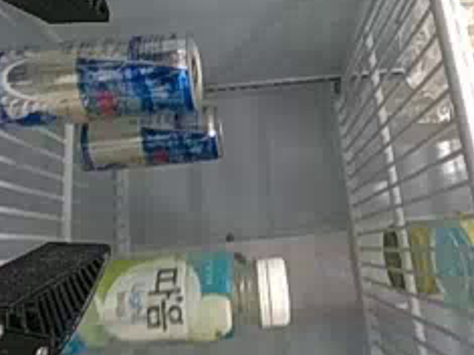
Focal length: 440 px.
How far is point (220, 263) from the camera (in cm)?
26.2
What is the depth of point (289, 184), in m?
0.557
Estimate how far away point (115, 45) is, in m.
0.275
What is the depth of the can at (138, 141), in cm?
39.6
